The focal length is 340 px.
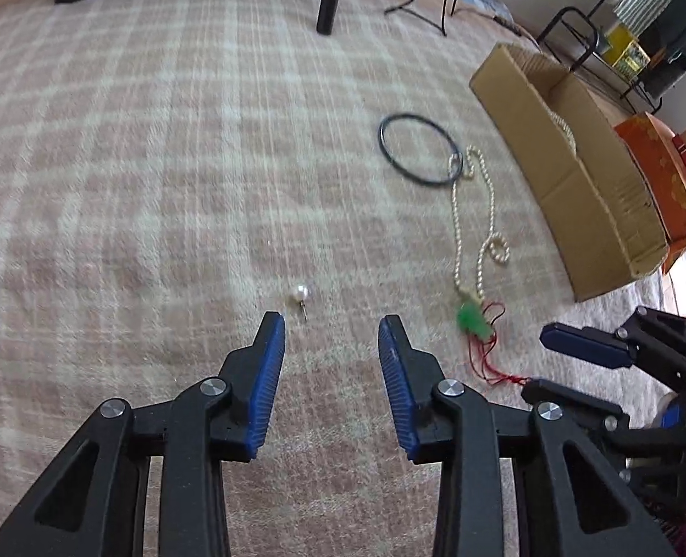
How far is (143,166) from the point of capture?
163 mm

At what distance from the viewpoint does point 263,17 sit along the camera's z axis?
23.9 cm

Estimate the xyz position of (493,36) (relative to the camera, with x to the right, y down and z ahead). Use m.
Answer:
(0.244, -0.366, 0.389)

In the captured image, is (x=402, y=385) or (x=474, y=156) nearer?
(x=402, y=385)

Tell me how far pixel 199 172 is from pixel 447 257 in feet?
0.528

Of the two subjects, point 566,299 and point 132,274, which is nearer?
point 132,274

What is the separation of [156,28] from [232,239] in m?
0.216

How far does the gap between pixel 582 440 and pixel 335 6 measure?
0.358 metres

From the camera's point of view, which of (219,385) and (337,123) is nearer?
(219,385)

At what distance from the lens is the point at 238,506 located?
131mm

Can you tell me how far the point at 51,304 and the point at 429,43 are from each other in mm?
417

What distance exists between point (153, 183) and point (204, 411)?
0.143 metres

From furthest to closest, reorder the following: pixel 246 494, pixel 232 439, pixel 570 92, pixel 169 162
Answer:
pixel 570 92, pixel 169 162, pixel 246 494, pixel 232 439

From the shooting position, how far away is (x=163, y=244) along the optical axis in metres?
0.156

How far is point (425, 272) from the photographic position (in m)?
0.202

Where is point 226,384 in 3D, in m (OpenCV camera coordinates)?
(-0.030, 0.029, 0.084)

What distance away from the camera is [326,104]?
22.1 centimetres

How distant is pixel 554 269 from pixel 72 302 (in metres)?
0.334

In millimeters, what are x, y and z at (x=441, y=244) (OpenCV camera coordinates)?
(64, -21, 213)

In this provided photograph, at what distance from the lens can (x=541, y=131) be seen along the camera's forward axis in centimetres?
23.5

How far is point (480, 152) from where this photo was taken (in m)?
0.256

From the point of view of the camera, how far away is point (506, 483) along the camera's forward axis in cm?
17.7

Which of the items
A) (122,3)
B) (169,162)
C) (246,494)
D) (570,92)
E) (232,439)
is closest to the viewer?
(232,439)
